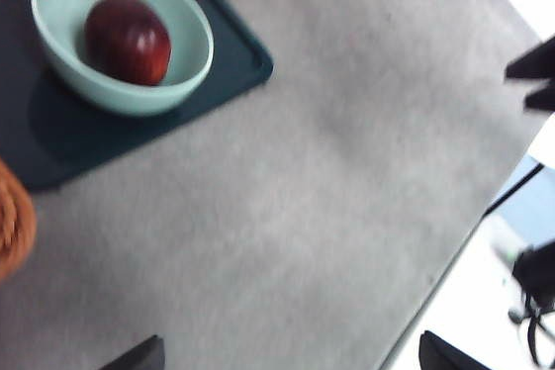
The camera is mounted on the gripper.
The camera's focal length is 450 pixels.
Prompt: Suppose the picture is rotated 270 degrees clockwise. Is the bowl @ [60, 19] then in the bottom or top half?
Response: Bottom

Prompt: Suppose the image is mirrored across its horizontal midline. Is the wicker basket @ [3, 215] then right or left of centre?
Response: Left

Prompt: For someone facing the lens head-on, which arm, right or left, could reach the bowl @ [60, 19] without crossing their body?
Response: Right

